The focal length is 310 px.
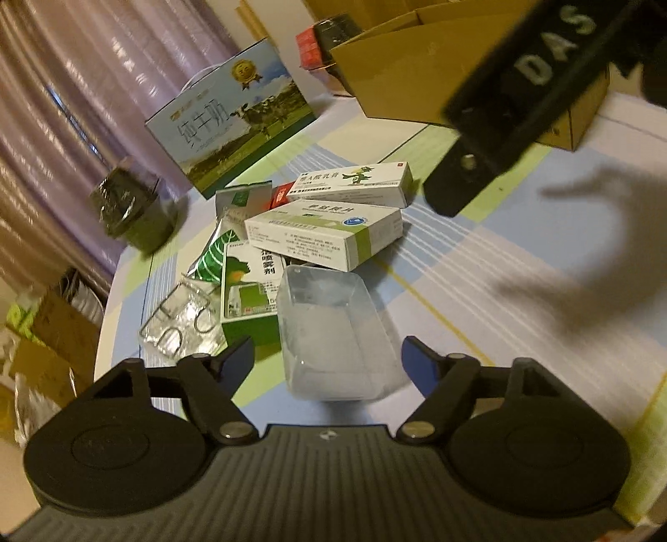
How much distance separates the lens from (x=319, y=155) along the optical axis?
1.455ft

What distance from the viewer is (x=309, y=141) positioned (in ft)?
1.665

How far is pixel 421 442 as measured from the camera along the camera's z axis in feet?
0.184

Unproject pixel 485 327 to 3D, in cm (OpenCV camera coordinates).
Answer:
(9.2, 3.7, 16.3)

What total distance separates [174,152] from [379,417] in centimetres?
53.9

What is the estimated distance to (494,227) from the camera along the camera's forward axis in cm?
20.6

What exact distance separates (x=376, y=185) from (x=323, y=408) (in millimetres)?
190

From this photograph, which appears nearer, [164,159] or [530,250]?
[530,250]

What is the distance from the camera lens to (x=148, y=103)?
3.700 feet

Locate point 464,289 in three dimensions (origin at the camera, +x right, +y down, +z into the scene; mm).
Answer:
(89, 16, 188)

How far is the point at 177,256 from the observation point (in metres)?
0.465

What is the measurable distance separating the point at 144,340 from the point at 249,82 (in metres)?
0.469

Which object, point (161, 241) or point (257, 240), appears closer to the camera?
point (257, 240)

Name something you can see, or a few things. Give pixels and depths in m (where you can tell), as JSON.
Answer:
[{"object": "green leaf-print packet", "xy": [210, 259], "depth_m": 0.313}, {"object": "clear plastic tray", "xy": [334, 329]}]

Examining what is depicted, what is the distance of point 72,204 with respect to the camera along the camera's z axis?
1.128 metres

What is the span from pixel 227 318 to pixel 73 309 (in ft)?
4.449

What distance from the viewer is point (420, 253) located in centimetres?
22.9

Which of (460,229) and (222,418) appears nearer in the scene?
(222,418)
